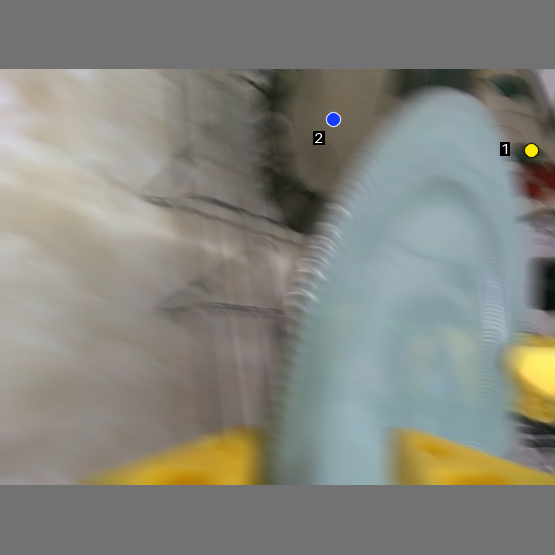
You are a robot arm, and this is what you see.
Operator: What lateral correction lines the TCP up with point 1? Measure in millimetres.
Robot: right: 191 millimetres
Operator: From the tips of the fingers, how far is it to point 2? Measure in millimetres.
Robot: 284 millimetres
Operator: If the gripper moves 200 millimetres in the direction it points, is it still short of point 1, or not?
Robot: yes
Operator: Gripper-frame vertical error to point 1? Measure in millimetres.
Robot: up: 30 millimetres
